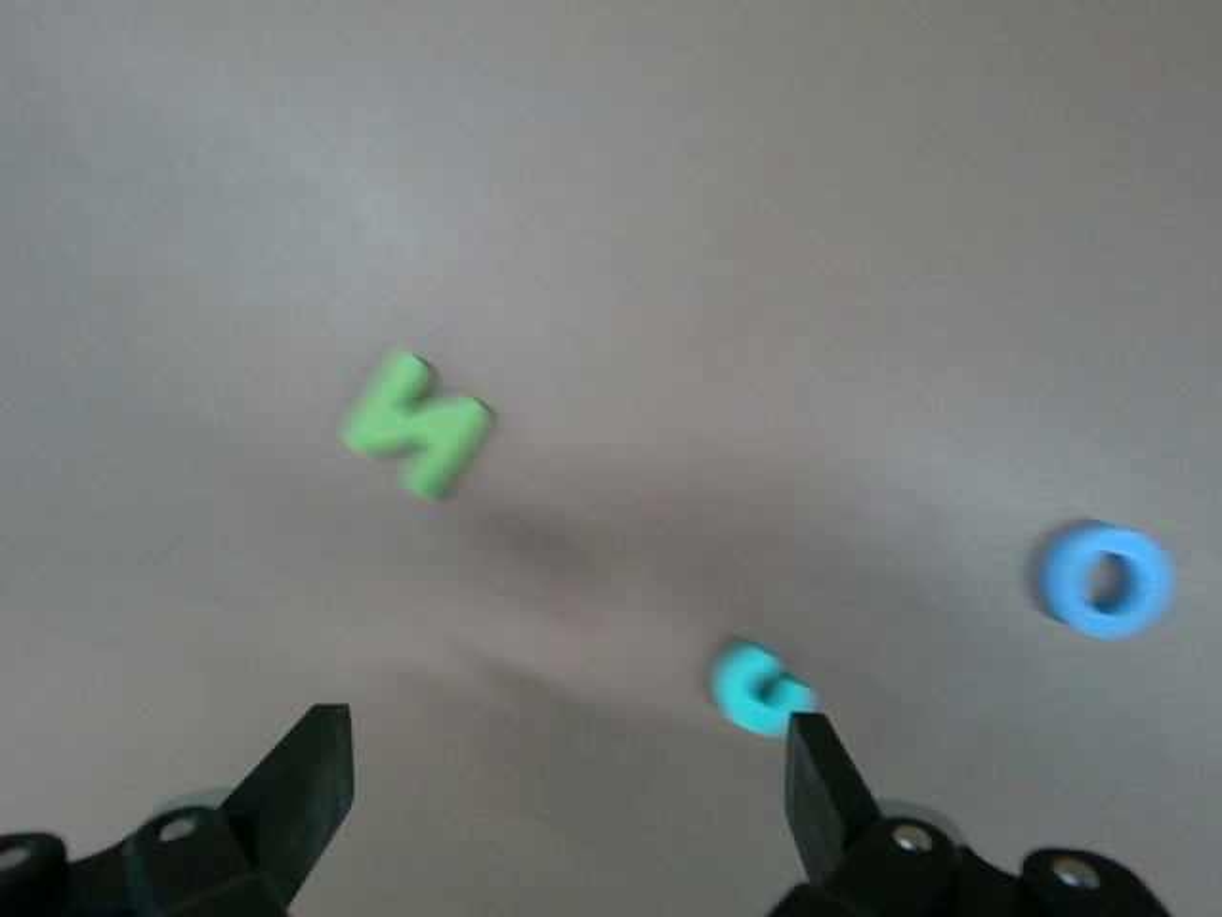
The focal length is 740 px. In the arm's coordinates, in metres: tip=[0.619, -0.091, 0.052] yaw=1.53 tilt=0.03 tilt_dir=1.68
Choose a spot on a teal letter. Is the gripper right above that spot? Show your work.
Teal letter: pixel (762, 682)
Where the gripper would land: (576, 659)
Offset right in the image ≈ 0.055 m
Offset up in the image ≈ -0.007 m
Image right, in the arm's axes = (cos(yaw), sin(yaw)) = (cos(1.53), sin(1.53)) = (0.041, 0.999)
Image up, in the arm's axes = (-sin(yaw), cos(yaw)) = (-0.999, 0.041)
Move = offset right × image right + offset up × image up = 0.055 × (0.041, 0.999) + (-0.007) × (-0.999, 0.041) = (0.009, 0.055) m
Target = tip + move = (0.619, -0.091) + (0.009, 0.055) = (0.628, -0.036) m
Length of the move = √(0.009² + 0.055²) = 0.056 m
Lined up (within 0.02 m)? 0.056 ≥ 0.02, so no
